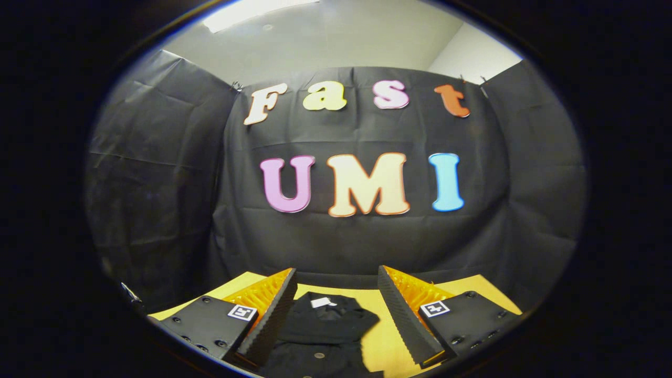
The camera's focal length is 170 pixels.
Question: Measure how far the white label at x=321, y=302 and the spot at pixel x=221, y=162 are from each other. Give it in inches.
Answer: 37.3

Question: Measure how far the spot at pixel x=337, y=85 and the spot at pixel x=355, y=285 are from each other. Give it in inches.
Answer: 46.5

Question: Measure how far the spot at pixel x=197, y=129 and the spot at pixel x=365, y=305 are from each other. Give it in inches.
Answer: 48.2

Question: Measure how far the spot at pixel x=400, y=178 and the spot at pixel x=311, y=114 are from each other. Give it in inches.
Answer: 22.0

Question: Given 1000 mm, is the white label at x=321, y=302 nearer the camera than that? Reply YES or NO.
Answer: YES.

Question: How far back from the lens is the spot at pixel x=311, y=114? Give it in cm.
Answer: 76.0

